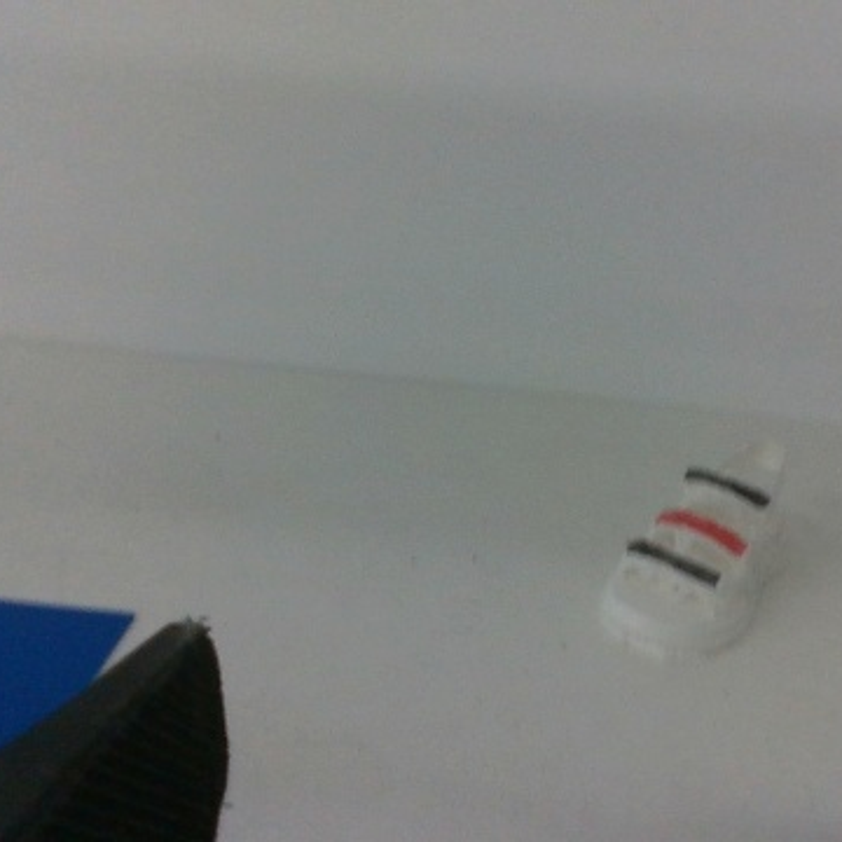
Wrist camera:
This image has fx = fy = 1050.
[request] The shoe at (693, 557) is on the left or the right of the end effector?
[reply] Right
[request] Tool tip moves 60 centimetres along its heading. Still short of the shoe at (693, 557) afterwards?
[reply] Nope
